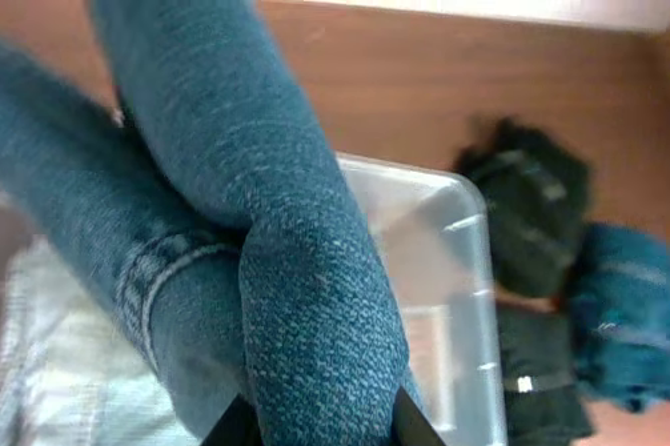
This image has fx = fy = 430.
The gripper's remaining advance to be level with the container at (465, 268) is 0.21 metres.
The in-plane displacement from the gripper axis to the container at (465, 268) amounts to 0.10 metres right and 0.09 metres down.
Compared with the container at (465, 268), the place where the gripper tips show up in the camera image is lower.
